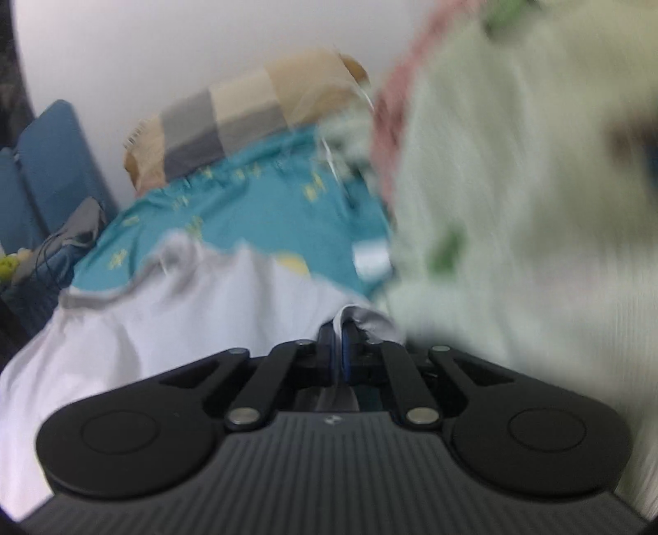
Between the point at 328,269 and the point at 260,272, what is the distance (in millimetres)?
68

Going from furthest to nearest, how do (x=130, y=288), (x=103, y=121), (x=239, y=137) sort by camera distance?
(x=103, y=121)
(x=239, y=137)
(x=130, y=288)

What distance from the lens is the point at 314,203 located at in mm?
404

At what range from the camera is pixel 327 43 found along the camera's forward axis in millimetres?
867

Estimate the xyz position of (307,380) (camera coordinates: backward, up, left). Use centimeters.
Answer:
(-8.9, -3.8, 0.8)

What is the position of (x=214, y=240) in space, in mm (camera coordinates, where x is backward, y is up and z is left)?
(-379, 21, 157)

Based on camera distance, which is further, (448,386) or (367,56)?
(367,56)

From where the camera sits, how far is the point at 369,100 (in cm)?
43.6

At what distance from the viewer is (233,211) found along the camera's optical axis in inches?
17.26

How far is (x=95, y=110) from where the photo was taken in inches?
31.52

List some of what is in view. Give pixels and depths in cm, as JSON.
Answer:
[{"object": "T-shirt", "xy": [214, 296], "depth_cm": 23.8}]

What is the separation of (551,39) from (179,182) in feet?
2.411

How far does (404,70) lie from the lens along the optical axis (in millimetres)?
318

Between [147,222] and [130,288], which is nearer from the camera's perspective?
[130,288]

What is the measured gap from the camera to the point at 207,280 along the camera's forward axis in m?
0.260

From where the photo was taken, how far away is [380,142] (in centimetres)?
34.7

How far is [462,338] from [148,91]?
1.182 meters

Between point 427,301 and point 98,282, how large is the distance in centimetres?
49.6
